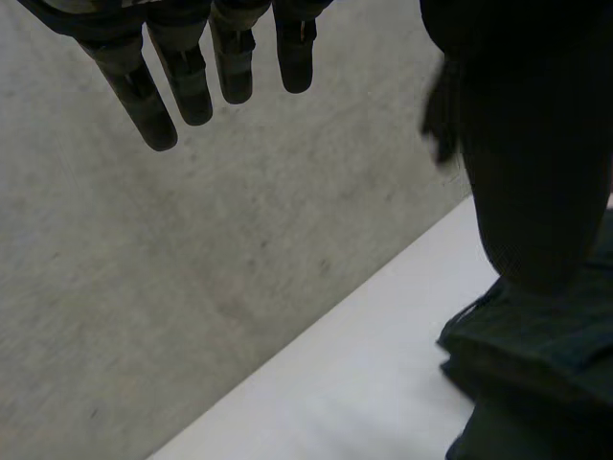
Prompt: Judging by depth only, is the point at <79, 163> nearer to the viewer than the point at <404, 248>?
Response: yes

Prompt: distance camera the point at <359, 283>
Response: 0.722m

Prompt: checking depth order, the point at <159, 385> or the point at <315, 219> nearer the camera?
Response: the point at <159, 385>

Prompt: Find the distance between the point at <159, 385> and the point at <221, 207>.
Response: 0.293m

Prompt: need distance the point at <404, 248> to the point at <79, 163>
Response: 0.598m

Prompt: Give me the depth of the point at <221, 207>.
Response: 0.634m

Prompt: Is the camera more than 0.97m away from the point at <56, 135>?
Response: no

